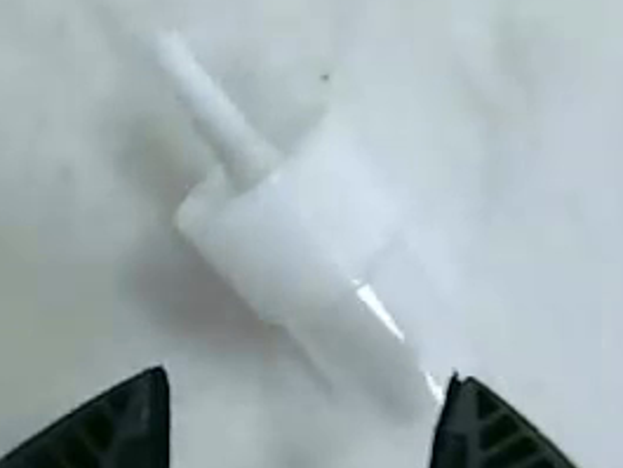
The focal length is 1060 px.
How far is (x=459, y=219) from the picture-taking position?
0.489ft

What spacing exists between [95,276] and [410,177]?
45 mm

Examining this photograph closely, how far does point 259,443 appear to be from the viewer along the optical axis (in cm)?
14.8

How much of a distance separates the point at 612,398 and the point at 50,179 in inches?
3.41

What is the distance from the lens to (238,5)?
0.140 meters

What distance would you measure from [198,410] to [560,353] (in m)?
0.053

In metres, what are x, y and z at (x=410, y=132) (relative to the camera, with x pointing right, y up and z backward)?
(0.013, 0.014, -0.146)

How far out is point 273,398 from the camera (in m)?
0.147

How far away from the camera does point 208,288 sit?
0.474 feet

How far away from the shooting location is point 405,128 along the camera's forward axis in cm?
14.6

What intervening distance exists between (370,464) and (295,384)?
16 millimetres

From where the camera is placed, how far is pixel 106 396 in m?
0.127

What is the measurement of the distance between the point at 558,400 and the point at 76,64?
83mm

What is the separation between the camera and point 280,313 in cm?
14.6

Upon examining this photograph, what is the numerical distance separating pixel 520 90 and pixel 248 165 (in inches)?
1.53

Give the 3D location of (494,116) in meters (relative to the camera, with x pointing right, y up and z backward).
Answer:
(0.025, 0.016, -0.148)

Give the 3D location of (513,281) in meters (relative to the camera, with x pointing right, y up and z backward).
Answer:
(0.029, -0.007, -0.152)

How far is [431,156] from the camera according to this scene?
0.147 metres
